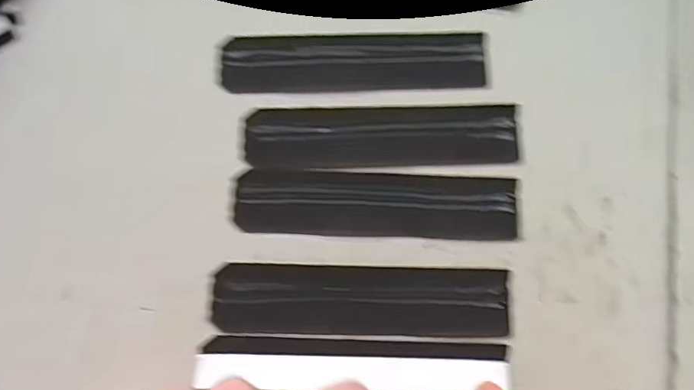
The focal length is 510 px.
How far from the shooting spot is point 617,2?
0.282 m

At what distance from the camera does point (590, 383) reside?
0.233 meters

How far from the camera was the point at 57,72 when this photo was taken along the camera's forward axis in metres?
0.270

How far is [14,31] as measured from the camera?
27.2 centimetres

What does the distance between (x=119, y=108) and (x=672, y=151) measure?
28.7 centimetres

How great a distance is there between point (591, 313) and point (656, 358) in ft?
0.112

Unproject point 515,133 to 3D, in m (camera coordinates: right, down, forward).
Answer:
(0.086, -0.032, 0.262)

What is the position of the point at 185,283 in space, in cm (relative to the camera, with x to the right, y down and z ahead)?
(-7.6, 4.2, 24.0)

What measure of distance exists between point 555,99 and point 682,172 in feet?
0.239

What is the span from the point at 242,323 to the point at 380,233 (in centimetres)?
7.8

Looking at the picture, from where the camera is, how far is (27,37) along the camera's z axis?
27.2 centimetres

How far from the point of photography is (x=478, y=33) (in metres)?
0.276

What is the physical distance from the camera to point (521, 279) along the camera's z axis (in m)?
0.244

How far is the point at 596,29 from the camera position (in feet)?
0.913

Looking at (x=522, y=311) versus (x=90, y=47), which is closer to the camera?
(x=522, y=311)

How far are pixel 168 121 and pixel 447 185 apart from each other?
5.82 inches

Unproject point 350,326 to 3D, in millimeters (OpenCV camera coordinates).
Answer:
(2, 61, 237)

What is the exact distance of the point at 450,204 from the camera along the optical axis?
10.13 inches

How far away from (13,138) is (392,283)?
0.205m

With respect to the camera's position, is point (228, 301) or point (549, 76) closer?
point (228, 301)
